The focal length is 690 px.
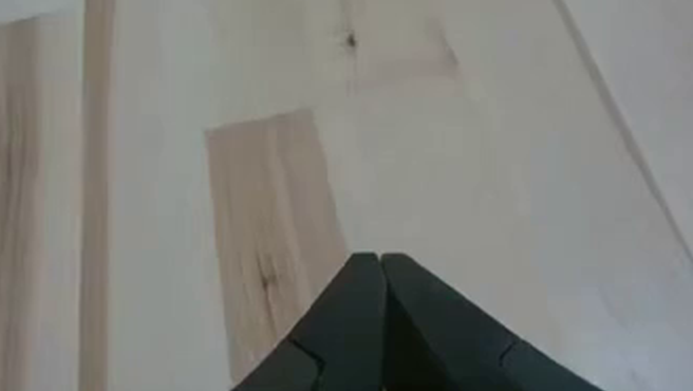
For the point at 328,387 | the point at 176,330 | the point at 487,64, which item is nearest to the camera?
the point at 328,387

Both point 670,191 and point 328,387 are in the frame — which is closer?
point 328,387

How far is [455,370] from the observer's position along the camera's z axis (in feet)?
0.23

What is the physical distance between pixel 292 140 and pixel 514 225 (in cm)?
7.6

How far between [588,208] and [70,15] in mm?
205

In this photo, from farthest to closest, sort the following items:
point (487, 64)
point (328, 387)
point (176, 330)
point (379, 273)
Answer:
point (487, 64)
point (176, 330)
point (379, 273)
point (328, 387)

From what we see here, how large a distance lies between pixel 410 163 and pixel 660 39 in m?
0.10

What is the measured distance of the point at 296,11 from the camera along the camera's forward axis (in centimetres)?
25.5

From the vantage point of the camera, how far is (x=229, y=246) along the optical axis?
0.21 metres

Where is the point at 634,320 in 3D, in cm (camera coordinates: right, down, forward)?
(7.7, 3.3, 19.0)

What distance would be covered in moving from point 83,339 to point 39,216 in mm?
48

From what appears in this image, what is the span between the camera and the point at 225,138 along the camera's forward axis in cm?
23.0

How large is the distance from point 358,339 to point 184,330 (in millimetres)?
134

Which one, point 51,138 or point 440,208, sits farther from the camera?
point 51,138

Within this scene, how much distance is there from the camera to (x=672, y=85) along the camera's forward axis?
22.5 centimetres

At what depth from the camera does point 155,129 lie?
0.768 feet

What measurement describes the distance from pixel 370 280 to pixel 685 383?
0.413 ft

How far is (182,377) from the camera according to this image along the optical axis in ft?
0.63

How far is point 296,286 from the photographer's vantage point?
0.20 metres

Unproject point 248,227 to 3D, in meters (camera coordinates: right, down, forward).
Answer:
(-0.031, 0.010, 0.213)

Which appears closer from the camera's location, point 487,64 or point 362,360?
point 362,360

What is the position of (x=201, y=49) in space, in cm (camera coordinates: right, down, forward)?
(-5.4, -5.4, 25.0)

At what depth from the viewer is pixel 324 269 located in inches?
8.05
